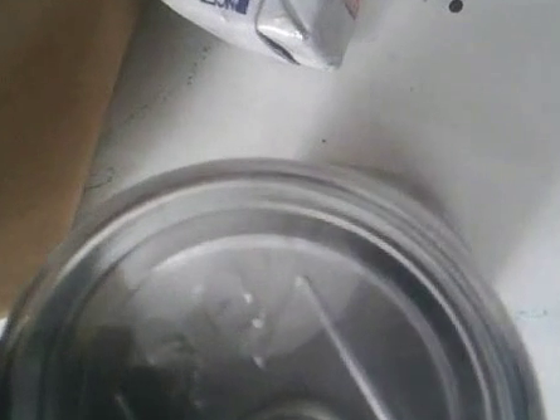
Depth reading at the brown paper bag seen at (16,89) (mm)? It's about 141 millimetres away.
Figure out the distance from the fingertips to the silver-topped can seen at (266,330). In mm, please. 37 millimetres from the fingertips.
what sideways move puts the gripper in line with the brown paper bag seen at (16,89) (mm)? Just about 72 millimetres to the left.
